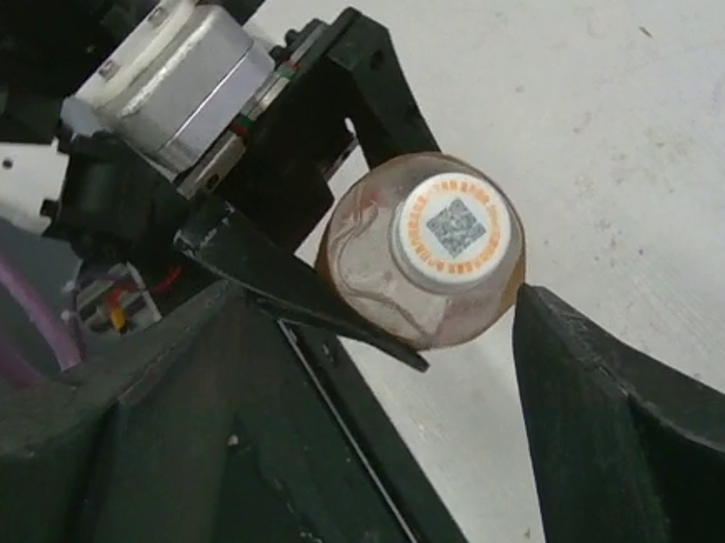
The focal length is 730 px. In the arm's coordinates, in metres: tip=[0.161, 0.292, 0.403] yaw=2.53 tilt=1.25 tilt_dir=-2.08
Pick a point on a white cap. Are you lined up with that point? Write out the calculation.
White cap: pixel (452, 235)
Where the gripper would land if it went straight down: (544, 427)
Gap right in the image ≈ 0.010 m (as if seen from straight overhead; perspective puts the point's pixel left of the landing spot)
Gap up in the image ≈ 0.022 m
Image right, in the arm's axes = (cos(yaw), sin(yaw)) = (cos(2.53), sin(2.53)) = (-0.819, 0.574)
Image up, in the arm's axes = (-sin(yaw), cos(yaw)) = (-0.574, -0.819)
Move = gap right × image right + gap up × image up = 0.010 × (-0.819, 0.574) + 0.022 × (-0.574, -0.819) = (-0.021, -0.012) m
New position = tip + move = (0.161, 0.292) + (-0.021, -0.012) = (0.140, 0.280) m
Distance to move = √((-0.021)² + (-0.012)²) = 0.024 m
Lined up (within 0.02 m)? 0.024 ≥ 0.02, so no
